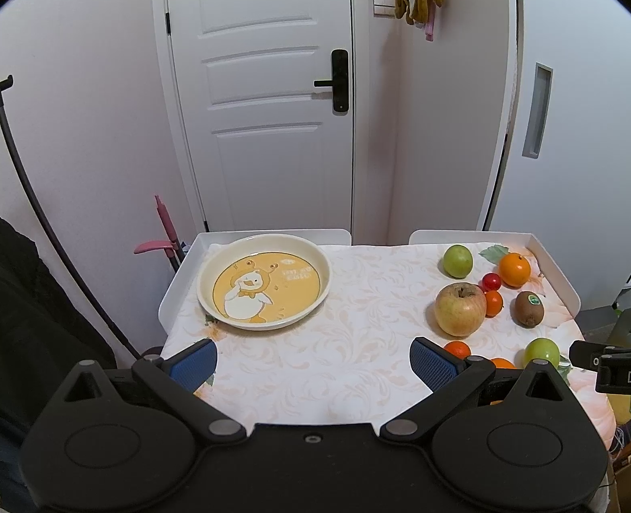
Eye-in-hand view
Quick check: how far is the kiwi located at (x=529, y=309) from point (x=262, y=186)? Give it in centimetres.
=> 124.5 centimeters.
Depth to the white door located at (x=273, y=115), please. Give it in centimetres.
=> 117.4 centimeters.
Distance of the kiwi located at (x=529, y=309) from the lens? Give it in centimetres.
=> 35.1 centimeters.
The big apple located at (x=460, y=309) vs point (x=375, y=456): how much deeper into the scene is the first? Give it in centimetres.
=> 28.4 centimeters.
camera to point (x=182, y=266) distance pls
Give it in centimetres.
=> 44.1 centimeters.
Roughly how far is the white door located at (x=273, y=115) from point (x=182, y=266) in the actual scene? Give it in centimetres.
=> 95.8 centimeters.
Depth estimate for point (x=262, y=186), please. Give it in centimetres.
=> 138.7 centimeters.
